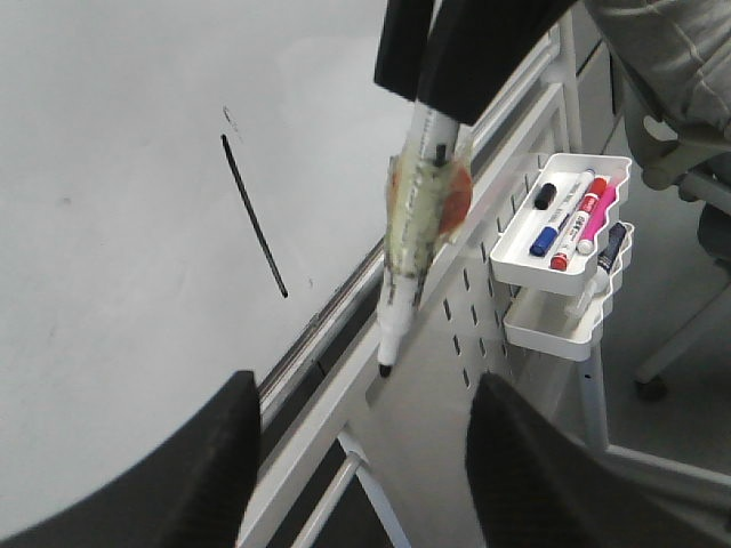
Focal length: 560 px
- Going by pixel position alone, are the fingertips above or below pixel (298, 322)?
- The fingertips appear below pixel (298, 322) in the image.
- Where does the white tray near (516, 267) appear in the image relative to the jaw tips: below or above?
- In the image, the white tray near (516, 267) is above the jaw tips.
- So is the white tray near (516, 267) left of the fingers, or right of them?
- With respect to the fingers, the white tray near (516, 267) is located on the right.
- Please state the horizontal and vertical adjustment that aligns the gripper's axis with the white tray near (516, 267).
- The in-plane displacement from the gripper axis to the white tray near (516, 267) amounts to 0.141 m to the right and 0.120 m down.
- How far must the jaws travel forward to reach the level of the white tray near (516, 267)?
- The approach-axis offset between the TCP and the white tray near (516, 267) is 0.372 m.
